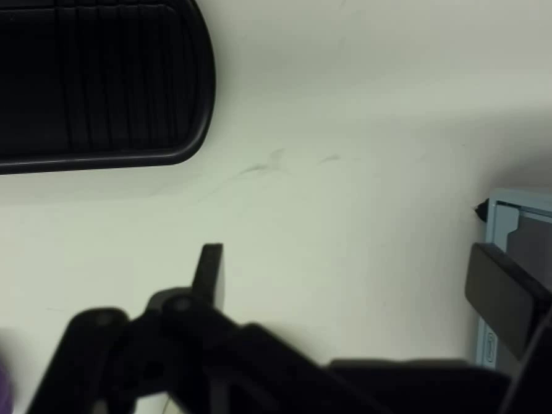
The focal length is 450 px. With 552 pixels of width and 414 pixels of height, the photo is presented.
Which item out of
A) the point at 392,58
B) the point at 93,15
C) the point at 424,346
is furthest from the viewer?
the point at 424,346

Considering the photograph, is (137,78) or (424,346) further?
(424,346)

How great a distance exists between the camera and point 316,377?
8.4 centimetres

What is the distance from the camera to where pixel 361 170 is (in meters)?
0.421

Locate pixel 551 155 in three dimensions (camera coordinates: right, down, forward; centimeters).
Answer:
(25.7, -4.8, 43.8)

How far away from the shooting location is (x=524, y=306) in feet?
0.425

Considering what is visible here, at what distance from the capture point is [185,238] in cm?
41.4

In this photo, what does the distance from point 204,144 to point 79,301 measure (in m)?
0.186

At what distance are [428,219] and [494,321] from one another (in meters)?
0.302

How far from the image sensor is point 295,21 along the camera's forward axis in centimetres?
39.7

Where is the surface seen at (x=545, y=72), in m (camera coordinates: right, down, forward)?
(0.245, -0.123, 0.426)

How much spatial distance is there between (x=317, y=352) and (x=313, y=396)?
0.384 m

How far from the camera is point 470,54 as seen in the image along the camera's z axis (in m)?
0.417

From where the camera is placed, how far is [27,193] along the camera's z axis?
0.393 meters

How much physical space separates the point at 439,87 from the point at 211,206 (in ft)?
0.763

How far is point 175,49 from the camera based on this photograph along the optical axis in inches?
15.19

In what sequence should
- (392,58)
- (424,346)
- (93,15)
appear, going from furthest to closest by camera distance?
1. (424,346)
2. (392,58)
3. (93,15)

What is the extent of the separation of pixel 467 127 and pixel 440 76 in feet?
0.175

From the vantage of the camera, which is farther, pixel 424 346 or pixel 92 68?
pixel 424 346

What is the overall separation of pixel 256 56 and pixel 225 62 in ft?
0.092

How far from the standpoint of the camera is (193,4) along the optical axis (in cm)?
36.6

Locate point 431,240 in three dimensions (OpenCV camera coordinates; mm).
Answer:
(147, 31, 438)
